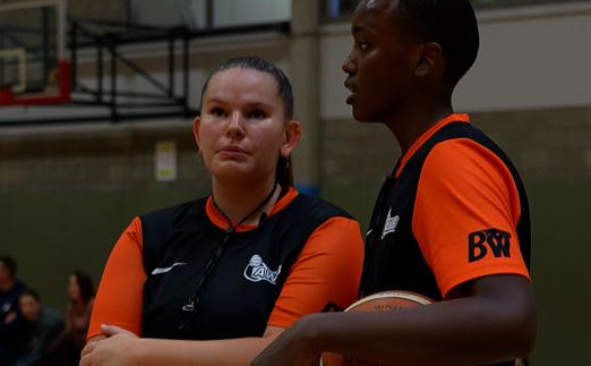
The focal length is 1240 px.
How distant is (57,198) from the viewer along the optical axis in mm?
18091

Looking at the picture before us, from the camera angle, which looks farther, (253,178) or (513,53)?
(513,53)

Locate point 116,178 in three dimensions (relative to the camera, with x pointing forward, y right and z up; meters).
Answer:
(17.57, -2.54, 0.06)

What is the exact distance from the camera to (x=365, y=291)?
2.26 metres

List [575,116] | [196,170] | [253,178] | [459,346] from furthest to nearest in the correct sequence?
[196,170], [575,116], [253,178], [459,346]

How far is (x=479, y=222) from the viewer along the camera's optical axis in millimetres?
1999

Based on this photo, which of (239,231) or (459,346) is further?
(239,231)

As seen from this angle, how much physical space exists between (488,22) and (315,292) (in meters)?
11.9

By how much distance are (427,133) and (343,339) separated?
0.48m

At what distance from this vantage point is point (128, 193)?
17266 millimetres

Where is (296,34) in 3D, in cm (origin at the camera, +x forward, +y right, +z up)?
(1564, 1, 188)

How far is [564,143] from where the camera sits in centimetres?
1383

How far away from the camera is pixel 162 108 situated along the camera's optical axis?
55.8ft

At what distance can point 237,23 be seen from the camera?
658 inches

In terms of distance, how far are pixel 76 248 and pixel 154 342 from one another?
50.1 feet

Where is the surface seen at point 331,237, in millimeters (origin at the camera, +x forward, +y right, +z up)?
(2864, 83, -126)

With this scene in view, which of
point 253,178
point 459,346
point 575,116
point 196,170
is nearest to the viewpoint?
point 459,346

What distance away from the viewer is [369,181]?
1528cm

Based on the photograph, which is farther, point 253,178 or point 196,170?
point 196,170

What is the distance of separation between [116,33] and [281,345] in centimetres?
1551

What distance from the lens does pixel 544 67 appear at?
13.9 metres

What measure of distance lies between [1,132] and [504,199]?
17369mm

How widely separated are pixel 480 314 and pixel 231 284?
103cm
